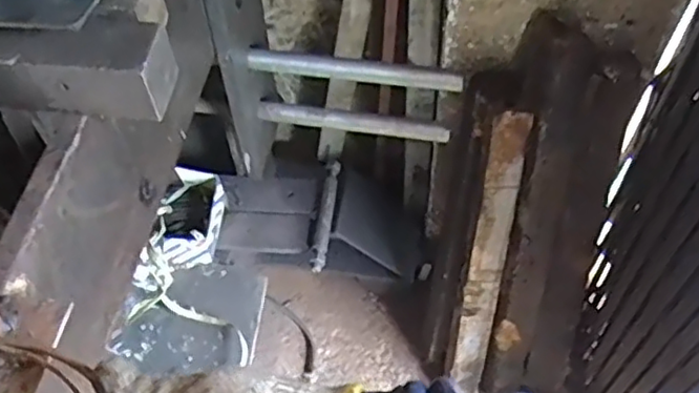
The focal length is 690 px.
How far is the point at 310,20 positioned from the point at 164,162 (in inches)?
23.86

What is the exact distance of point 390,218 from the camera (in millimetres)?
1380

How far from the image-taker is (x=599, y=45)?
93.4 cm

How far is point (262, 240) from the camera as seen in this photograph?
106.0 cm

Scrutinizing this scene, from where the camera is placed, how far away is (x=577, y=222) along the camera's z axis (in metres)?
1.077

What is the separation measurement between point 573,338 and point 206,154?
2.429 ft

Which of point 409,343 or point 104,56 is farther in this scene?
point 409,343

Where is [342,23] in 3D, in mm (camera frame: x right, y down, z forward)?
(-11, -279, 1108)

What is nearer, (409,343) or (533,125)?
(533,125)

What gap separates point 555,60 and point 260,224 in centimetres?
49.6

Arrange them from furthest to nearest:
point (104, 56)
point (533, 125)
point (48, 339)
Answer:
1. point (533, 125)
2. point (104, 56)
3. point (48, 339)

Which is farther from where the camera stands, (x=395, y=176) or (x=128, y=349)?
(x=395, y=176)

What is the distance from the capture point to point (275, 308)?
140.4cm

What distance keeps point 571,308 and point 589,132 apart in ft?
1.250

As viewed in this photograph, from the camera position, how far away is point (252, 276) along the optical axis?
1038mm

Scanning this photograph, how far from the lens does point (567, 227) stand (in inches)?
42.25

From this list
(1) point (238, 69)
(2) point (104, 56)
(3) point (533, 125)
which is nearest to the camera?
(2) point (104, 56)

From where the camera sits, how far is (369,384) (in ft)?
4.329

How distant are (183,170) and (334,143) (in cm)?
33.1

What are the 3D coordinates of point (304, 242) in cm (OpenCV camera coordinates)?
(-6.8, 7.0, 104.6)

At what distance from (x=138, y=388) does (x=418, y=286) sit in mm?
1103

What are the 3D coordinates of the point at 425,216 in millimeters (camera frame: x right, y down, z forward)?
(151, 41, 1364)

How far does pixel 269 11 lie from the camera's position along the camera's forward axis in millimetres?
1173
